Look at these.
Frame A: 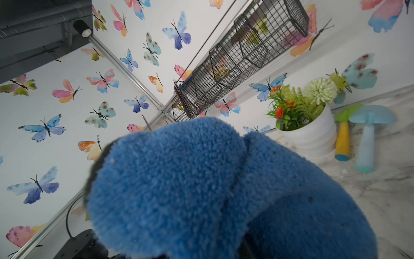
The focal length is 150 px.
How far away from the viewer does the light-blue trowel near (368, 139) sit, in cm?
30.9
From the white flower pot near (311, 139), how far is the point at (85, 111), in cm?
98.1
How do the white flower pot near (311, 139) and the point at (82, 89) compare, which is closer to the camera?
white flower pot near (311, 139)
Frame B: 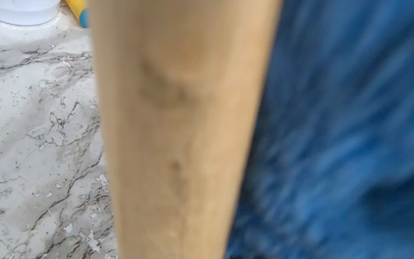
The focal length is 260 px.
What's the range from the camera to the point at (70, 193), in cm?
18.9
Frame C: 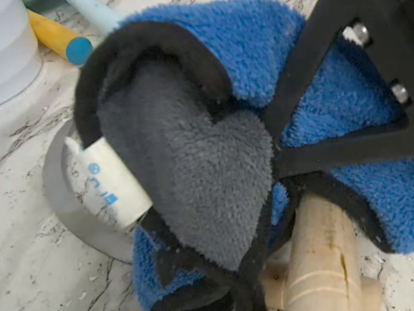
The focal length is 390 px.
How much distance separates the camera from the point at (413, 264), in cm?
20.8
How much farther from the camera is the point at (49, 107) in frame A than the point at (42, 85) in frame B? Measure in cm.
43.5
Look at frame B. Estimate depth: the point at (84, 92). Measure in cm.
26.3
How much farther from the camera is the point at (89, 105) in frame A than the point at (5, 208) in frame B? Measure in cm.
60.6
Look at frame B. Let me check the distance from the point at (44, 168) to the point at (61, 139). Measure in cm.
3.2
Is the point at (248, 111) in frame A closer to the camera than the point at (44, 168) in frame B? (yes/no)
no
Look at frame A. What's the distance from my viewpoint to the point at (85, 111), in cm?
75.4
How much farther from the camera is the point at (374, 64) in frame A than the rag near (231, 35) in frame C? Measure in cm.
26.4
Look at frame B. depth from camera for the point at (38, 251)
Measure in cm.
15.3
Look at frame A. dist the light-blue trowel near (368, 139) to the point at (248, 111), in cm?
40.5
